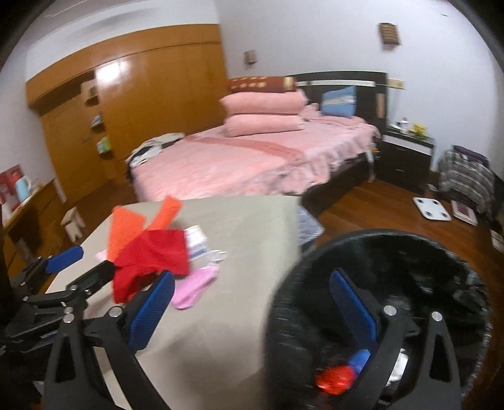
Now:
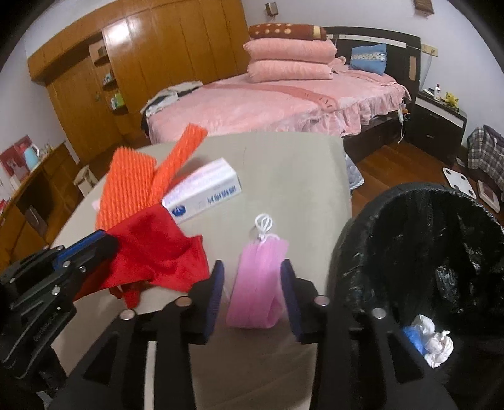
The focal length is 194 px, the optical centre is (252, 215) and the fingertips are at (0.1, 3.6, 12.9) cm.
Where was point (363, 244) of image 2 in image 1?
[291, 290]
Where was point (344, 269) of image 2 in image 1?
[275, 307]
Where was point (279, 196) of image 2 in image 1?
[237, 255]
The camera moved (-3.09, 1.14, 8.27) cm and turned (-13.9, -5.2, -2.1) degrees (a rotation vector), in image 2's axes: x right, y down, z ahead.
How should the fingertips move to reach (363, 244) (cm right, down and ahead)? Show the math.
Match in image 1: (291, 290)
Lens distortion: too large to triangulate
Depth by eye ≈ 14.4 cm
Right of the camera ≈ 9.4 cm
Down from the camera ≈ 2.5 cm
From the fingertips = (right, down, depth) − fingertips = (9.4, 2.5, 14.4) − (0.1, 3.6, 12.9) = (9.3, -1.1, 1.5) cm
Between the fingers? no
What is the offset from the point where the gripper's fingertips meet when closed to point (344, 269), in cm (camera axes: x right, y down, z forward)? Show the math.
Match in image 1: (275, 307)
Lens distortion: too large to triangulate
Depth by eye ≈ 13.7 cm
Right of the camera ≈ 7.3 cm
Down from the camera ≈ 4.3 cm
From the fingertips = (right, down, depth) − fingertips = (7.3, 4.3, 13.7) − (0.1, 3.6, 12.9) = (7.2, 0.7, 0.8) cm
Between the fingers? no
